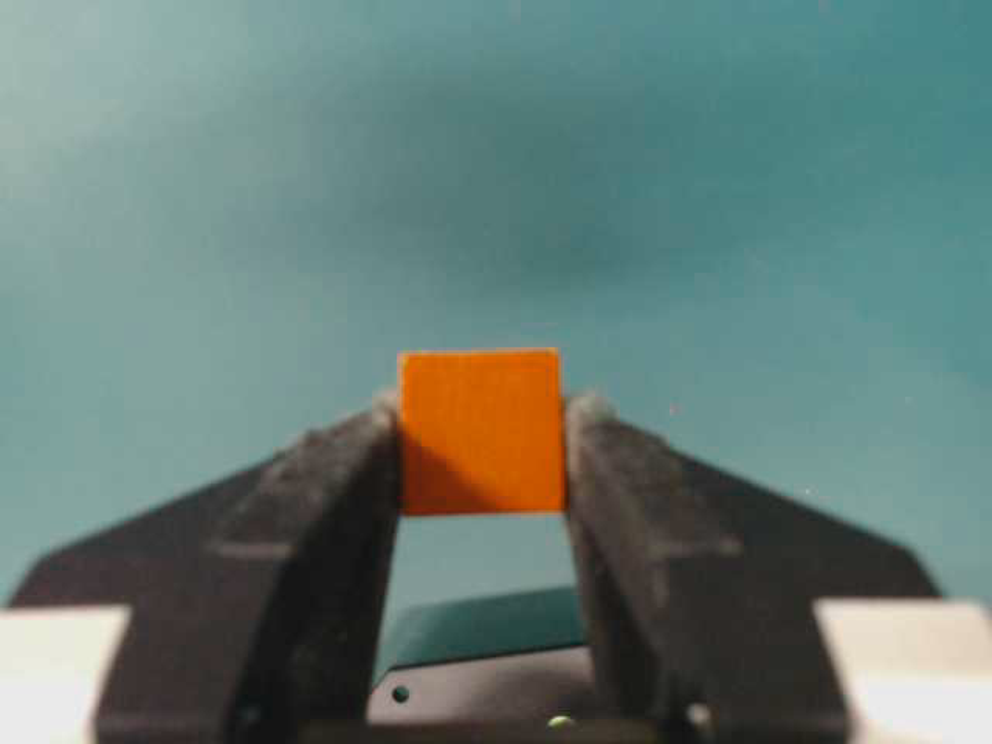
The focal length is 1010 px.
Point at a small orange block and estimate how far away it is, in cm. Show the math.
Position in the image: (481, 430)
Endpoints: (480, 353), (483, 514)
Span in pixels = √((483 − 480)² + (514 − 353)²) = 161 px
Real span ≈ 2.3 cm
Distance = focal length × real span / span in pixels = 1010 × 2.3 / 161 = 14.4 cm
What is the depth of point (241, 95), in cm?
33.4
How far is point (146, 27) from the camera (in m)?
0.34
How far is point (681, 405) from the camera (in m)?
0.32
